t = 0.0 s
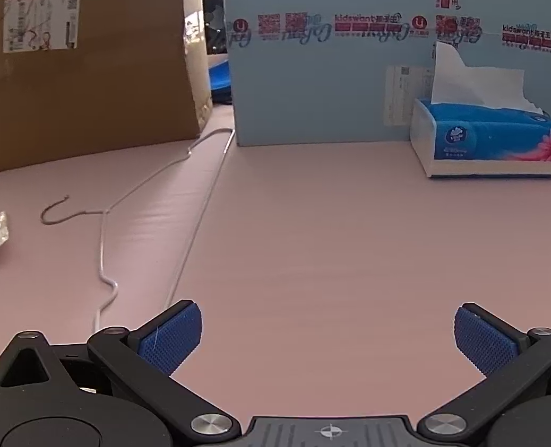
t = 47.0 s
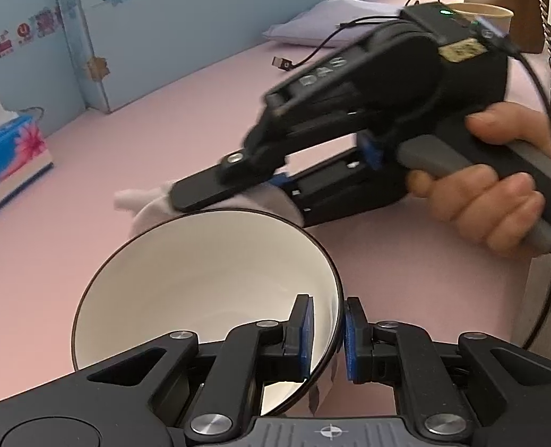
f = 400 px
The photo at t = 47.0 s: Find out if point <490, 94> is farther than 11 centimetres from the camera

yes

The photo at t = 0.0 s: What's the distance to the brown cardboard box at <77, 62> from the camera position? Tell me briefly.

Approximately 45.2 centimetres.

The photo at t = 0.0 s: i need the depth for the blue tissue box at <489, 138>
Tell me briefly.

Depth: 34.1 centimetres.

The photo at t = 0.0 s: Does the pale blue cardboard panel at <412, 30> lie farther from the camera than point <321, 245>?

yes

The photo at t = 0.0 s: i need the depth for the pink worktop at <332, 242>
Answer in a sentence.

The camera is 30.8 centimetres from the pink worktop at <332, 242>.

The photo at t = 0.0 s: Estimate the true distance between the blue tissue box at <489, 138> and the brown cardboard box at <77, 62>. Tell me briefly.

Around 50.6 centimetres.

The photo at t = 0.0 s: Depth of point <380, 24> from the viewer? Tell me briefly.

39.0 centimetres from the camera.

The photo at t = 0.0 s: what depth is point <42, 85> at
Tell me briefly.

Roughly 46.4 centimetres from the viewpoint.

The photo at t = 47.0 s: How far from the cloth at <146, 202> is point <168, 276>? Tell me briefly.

4.5 centimetres

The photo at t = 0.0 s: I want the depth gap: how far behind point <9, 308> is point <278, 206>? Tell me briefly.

9.0 centimetres, approximately.

